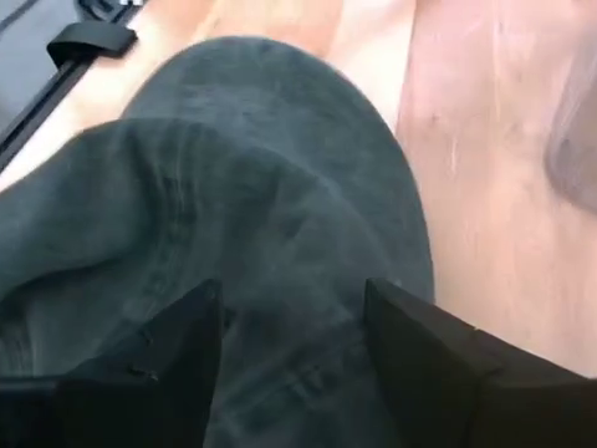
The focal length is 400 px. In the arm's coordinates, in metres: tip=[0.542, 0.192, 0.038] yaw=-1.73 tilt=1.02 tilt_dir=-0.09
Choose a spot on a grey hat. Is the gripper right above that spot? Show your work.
Grey hat: pixel (241, 187)
Where the gripper would land: (301, 294)
Gap right in the image ≈ -0.015 m
Gap up in the image ≈ 0.026 m
Image right, in the arm's axes = (cos(yaw), sin(yaw)) = (cos(-1.73), sin(-1.73)) = (-0.159, -0.987)
Image up, in the arm's axes = (-sin(yaw), cos(yaw)) = (0.987, -0.159)
Move = gap right · image right + gap up · image up = -0.015 · (-0.159, -0.987) + 0.026 · (0.987, -0.159) = (0.028, 0.011) m
Target = tip + move = (0.542, 0.192) + (0.028, 0.011) = (0.570, 0.203) m
Length of the move = √(0.028² + 0.011²) = 0.030 m
Lined up (within 0.02 m)? 0.030 ≥ 0.02, so no
